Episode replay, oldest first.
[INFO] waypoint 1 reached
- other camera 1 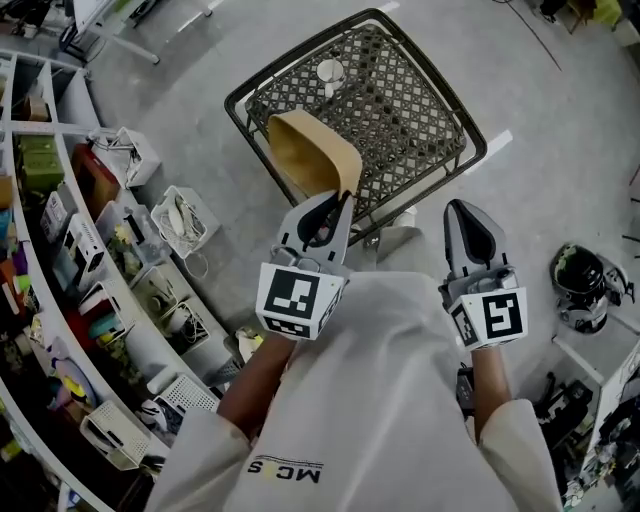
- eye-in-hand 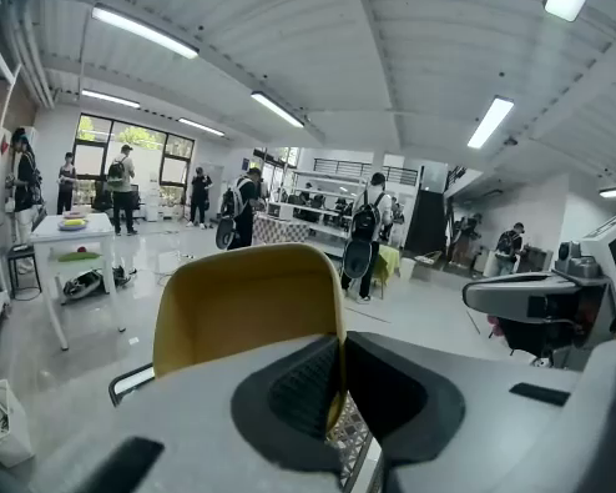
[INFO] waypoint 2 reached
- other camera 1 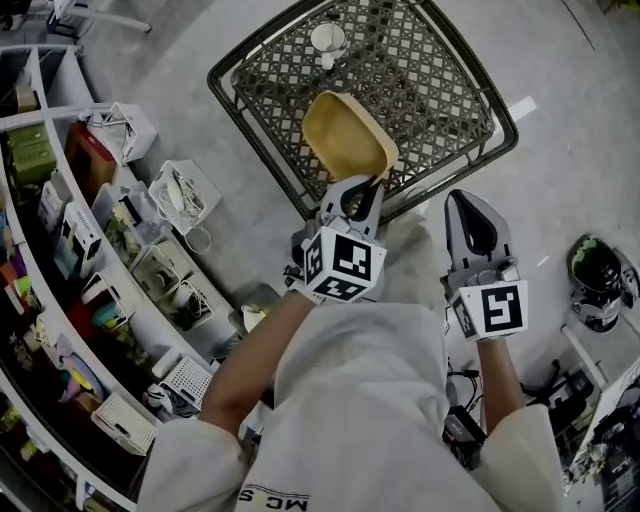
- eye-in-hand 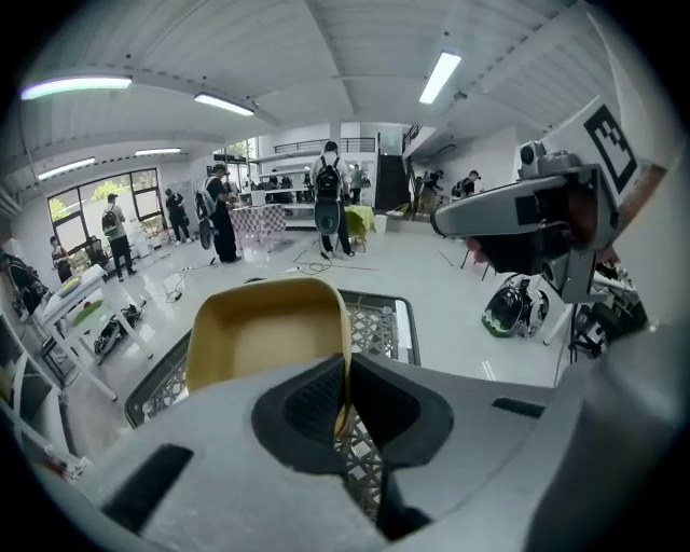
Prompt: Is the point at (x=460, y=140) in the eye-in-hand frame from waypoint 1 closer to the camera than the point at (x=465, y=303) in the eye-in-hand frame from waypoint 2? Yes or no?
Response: no

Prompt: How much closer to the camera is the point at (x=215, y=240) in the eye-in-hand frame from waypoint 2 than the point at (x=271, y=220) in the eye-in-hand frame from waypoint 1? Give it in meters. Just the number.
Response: 0.95

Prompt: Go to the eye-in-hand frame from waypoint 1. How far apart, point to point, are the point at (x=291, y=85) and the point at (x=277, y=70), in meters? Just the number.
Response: 0.38

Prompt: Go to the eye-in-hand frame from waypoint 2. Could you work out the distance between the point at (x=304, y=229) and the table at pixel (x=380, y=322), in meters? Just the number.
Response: 3.95

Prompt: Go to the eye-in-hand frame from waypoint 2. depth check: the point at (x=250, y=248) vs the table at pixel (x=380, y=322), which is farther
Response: point at (x=250, y=248)

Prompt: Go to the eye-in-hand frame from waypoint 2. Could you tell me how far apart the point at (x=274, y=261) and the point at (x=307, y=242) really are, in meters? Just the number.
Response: 0.98

